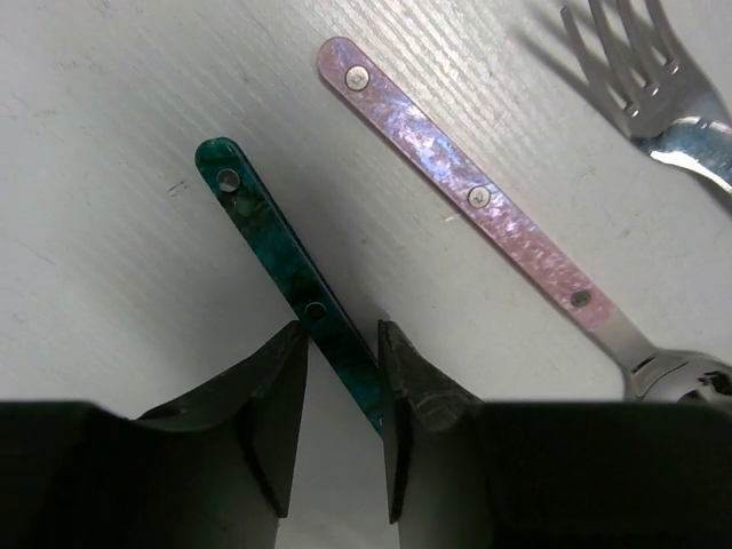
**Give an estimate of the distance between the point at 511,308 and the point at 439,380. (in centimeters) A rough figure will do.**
about 7 cm

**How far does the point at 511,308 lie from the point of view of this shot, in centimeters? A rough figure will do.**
about 15 cm

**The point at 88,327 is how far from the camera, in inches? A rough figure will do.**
about 6 in

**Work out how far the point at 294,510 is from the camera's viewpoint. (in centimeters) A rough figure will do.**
about 18 cm

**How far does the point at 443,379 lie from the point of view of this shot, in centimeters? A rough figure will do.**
about 9 cm

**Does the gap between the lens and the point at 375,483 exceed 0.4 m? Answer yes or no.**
no

